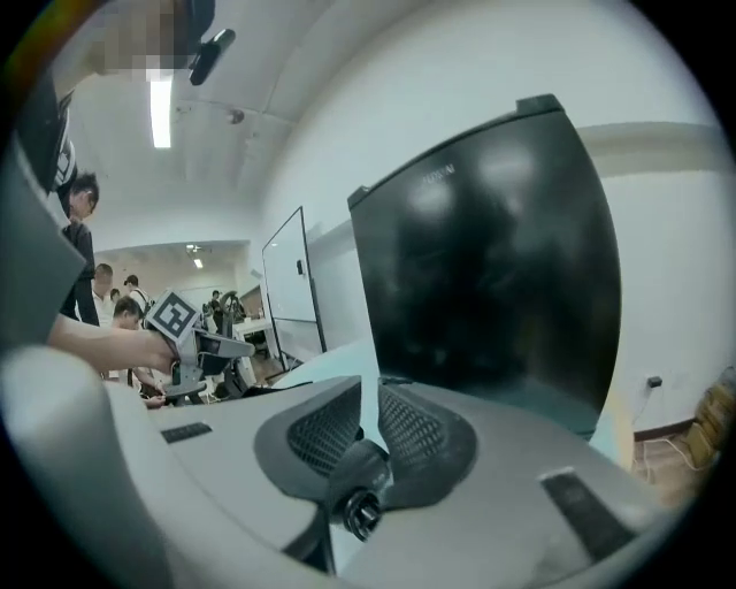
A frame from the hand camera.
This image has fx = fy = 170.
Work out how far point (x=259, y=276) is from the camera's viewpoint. 9 ft.
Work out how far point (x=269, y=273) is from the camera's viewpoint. 6 ft.
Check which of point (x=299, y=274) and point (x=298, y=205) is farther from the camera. Point (x=298, y=205).
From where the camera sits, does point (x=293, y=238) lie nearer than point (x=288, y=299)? Yes.
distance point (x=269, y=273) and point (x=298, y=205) 3 ft.
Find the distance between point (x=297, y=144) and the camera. 5 ft.
